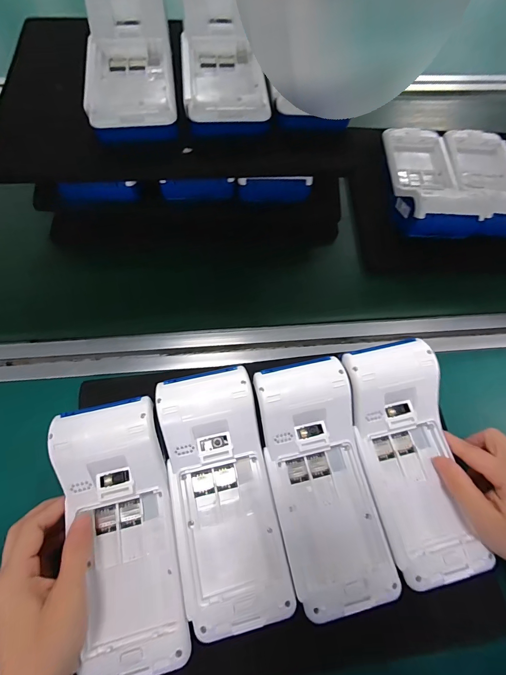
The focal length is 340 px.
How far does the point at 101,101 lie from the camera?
0.303 m

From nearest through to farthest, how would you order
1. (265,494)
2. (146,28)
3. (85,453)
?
(85,453) → (265,494) → (146,28)

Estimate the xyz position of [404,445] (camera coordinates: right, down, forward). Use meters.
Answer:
(0.138, 0.099, 0.307)

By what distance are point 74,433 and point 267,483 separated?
0.156m

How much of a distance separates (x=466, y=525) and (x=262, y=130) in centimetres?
39.1

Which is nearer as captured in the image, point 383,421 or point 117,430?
point 117,430

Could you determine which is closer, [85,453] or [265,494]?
[85,453]

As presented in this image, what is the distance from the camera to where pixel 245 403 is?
10.59 inches

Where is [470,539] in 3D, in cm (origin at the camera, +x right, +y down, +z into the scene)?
(17.6, 16.3, 27.1)

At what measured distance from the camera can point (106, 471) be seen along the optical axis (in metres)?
0.261

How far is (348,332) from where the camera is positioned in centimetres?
38.3

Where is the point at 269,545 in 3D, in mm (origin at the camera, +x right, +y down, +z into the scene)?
(13, 165, 267)

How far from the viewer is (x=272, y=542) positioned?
10.51 inches

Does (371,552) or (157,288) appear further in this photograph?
(157,288)

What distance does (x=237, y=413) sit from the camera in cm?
27.1

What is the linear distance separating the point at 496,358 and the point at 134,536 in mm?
789

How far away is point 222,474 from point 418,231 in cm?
33.7

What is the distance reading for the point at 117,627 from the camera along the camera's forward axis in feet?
0.803

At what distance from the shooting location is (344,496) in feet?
0.941

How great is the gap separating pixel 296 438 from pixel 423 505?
12.3 centimetres

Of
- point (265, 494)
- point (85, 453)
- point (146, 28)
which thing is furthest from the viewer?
point (146, 28)

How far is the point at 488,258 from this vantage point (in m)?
0.414

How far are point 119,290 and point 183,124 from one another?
20.8cm
